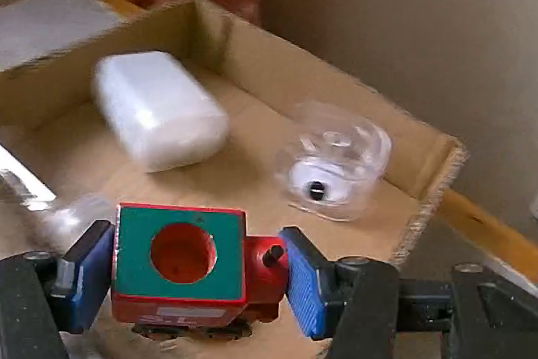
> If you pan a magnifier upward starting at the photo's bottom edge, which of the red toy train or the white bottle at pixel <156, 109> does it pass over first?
the red toy train
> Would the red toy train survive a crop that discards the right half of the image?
yes
